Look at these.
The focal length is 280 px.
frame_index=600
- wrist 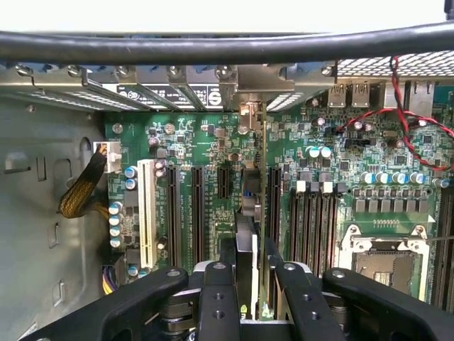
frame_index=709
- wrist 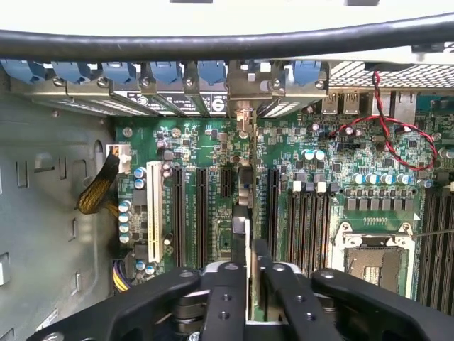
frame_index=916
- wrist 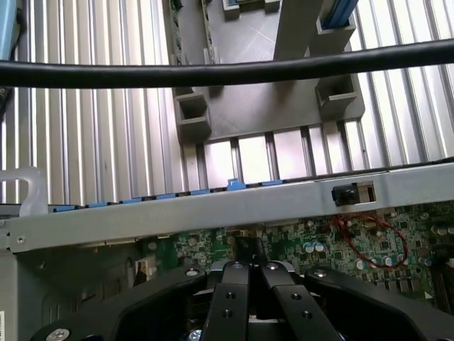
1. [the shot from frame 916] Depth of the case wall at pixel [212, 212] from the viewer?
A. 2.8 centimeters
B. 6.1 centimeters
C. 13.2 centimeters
C.
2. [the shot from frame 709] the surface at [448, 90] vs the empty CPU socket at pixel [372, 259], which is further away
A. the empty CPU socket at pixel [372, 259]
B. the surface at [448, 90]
A.
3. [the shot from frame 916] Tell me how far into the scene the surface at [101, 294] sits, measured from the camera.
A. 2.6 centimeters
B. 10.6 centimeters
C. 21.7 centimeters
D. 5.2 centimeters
C.
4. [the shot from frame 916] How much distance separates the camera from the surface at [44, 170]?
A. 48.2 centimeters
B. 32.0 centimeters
B.
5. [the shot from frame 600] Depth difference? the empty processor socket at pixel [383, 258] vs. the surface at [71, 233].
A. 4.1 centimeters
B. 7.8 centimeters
A.
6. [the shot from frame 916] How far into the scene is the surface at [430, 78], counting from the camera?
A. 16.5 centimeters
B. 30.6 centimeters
B.
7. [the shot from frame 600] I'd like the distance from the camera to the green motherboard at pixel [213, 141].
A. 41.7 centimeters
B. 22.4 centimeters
B.
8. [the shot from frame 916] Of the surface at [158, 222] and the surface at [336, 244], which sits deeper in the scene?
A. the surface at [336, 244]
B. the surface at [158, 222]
A.
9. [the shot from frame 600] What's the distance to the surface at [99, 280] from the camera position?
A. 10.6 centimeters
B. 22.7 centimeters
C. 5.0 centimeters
B.
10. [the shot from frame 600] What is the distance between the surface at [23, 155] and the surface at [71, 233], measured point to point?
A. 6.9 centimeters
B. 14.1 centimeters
A.
